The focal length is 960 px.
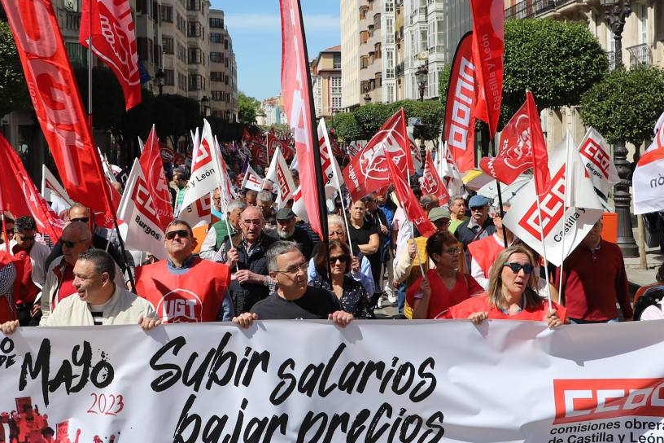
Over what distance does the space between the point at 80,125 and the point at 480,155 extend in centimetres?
2852

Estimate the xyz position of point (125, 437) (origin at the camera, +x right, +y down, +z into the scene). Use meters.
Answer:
(-1.02, 1.06, 4.80)

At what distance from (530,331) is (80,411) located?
2.27 m

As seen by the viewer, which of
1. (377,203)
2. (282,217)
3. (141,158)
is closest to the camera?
(282,217)

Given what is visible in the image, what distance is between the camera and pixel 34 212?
29.4 feet

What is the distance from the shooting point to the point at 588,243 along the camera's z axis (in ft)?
22.9

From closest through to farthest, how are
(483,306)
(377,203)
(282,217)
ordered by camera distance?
(483,306) < (282,217) < (377,203)

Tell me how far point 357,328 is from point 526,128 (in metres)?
9.93

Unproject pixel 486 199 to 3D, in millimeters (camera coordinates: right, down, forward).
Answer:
(1900, -296, 12230)

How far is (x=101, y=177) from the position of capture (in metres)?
6.59

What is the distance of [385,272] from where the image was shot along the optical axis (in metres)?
12.9

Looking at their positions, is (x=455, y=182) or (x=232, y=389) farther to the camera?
(x=455, y=182)

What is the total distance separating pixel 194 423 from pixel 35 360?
854 mm

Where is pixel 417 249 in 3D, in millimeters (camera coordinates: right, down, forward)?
(801, 254, 9323)

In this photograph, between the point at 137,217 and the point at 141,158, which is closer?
the point at 137,217

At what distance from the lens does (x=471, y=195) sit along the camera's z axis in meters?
15.1

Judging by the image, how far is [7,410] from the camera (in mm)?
4789

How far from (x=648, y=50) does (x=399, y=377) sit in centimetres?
2897

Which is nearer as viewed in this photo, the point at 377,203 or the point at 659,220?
the point at 377,203

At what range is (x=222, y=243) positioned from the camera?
1073 cm

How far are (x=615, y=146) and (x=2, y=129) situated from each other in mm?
22304

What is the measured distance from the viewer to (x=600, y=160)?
397 inches

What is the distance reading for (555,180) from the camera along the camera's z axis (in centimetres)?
682
